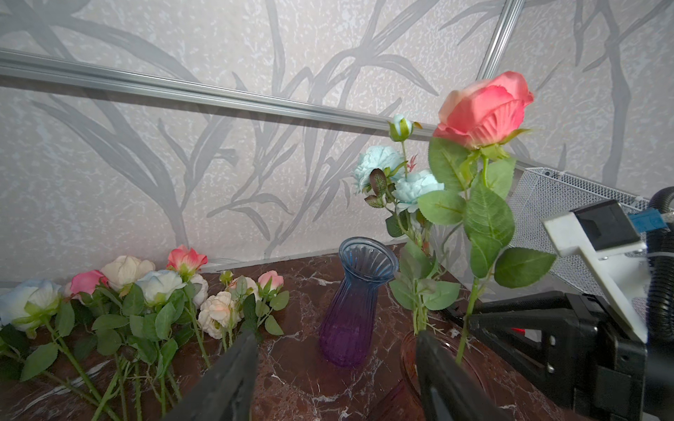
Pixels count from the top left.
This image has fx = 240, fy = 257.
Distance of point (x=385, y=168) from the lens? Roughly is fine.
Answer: ~283 mm
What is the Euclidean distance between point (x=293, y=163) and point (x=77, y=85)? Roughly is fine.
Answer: ~390 mm
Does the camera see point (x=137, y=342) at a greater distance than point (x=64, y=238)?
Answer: No
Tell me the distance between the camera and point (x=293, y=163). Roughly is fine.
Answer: ~605 mm
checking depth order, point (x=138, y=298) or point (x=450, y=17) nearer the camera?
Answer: Point (x=138, y=298)
